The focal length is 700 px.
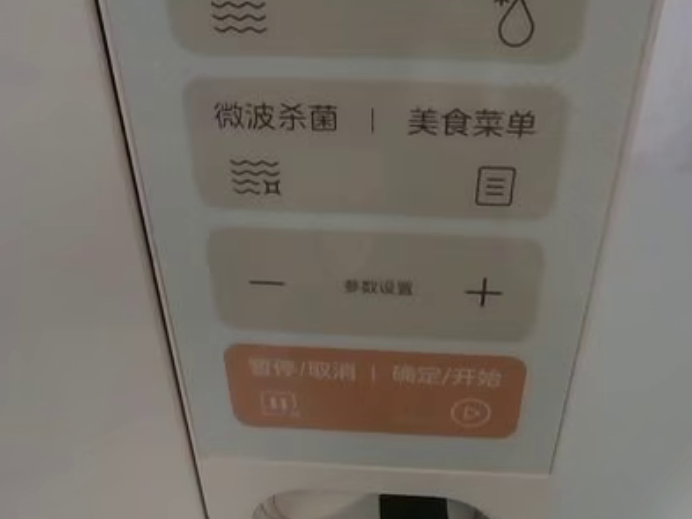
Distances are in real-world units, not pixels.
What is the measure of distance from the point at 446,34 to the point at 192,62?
0.037 meters

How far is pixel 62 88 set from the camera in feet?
0.357

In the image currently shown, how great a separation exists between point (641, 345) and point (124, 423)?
0.691ft

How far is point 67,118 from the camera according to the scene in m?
0.111

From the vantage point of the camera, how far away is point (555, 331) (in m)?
0.126

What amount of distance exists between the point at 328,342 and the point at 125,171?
0.047m

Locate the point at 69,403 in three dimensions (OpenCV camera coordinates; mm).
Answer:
(-59, 31, 150)

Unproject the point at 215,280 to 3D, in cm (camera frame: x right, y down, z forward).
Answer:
(-2.3, 0.4, 12.6)

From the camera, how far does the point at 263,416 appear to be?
14.5 centimetres

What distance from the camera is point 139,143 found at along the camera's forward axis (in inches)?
4.41

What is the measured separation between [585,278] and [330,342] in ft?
0.157

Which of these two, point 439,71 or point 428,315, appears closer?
point 439,71

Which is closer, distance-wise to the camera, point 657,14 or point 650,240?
point 657,14

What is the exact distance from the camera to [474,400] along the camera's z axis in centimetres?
13.7

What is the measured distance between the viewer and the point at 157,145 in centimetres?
11.2

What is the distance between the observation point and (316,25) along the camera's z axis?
0.323 feet

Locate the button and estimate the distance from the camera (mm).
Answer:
(317, 518), 169 mm

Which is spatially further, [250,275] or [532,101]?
[250,275]

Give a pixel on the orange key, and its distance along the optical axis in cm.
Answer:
(374, 389), 13.7 cm
